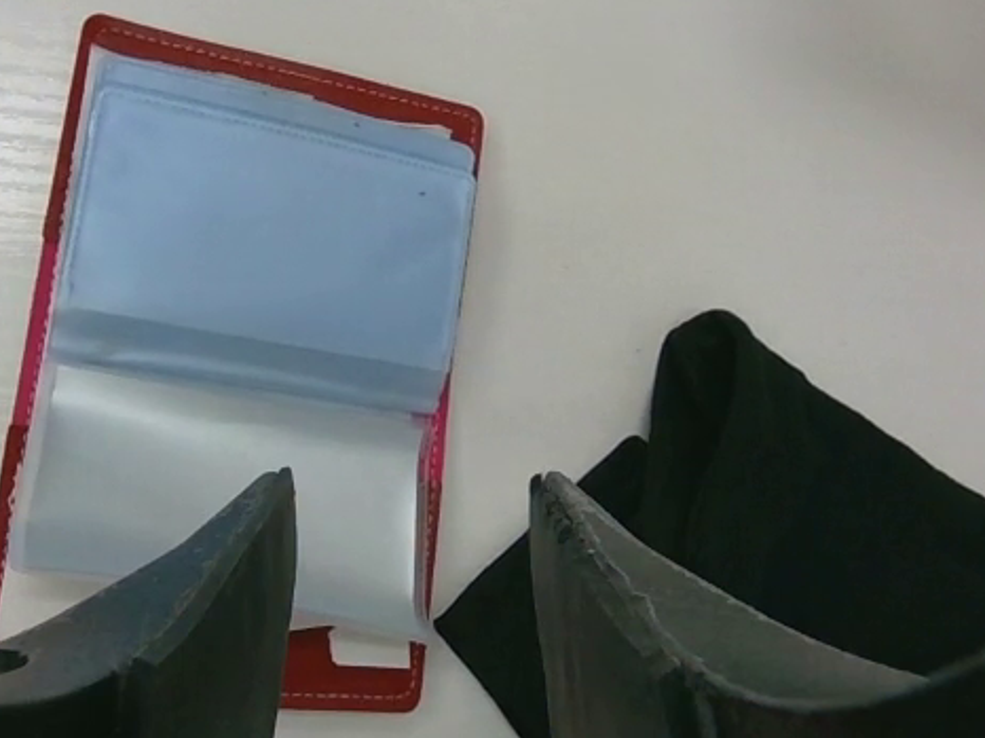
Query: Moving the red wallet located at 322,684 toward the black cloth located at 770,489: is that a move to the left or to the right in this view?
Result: right
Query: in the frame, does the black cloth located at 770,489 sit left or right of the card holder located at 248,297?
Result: right
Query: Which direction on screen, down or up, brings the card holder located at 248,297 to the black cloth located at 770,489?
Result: down
